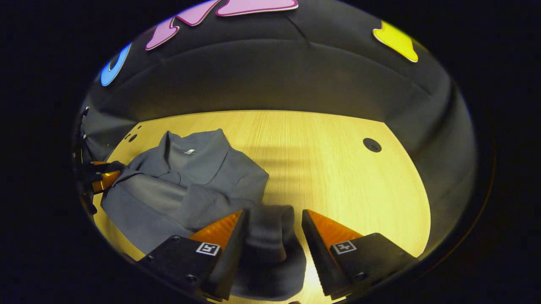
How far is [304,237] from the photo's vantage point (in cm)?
14.9

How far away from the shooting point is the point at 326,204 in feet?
0.592

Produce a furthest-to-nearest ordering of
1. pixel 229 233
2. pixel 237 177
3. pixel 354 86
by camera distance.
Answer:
pixel 354 86 → pixel 237 177 → pixel 229 233

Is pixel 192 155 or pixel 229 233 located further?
pixel 192 155

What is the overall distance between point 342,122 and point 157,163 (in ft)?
1.617

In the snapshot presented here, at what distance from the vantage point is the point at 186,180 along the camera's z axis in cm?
21.3

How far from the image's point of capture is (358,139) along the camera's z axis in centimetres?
27.6

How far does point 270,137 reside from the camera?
0.944ft

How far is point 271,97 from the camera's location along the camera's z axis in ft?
1.052

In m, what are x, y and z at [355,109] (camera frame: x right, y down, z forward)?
(0.243, -0.150, 0.318)

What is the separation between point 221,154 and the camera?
0.247 meters

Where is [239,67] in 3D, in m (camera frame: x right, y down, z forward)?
(-0.069, -0.220, 0.233)

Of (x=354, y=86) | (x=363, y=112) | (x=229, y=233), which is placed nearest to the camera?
(x=229, y=233)

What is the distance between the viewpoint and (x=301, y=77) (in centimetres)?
25.2

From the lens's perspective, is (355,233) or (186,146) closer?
(355,233)

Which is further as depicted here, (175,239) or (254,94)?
(254,94)

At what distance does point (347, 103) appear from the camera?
0.996 ft

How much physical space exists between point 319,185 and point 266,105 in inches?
10.62

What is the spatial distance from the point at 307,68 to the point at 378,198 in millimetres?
324

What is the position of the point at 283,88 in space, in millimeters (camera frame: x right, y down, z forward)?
(30, -183, 288)

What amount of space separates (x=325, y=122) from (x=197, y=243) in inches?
14.15

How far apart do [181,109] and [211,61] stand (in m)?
0.228

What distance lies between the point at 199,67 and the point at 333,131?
14.48 inches
